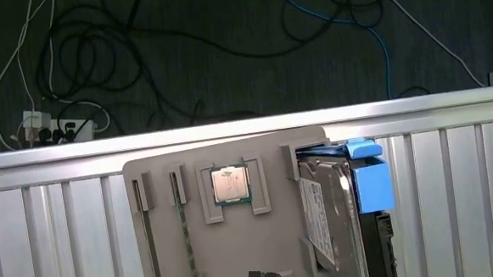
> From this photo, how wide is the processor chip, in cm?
3.5
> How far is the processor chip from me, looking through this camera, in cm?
32.6
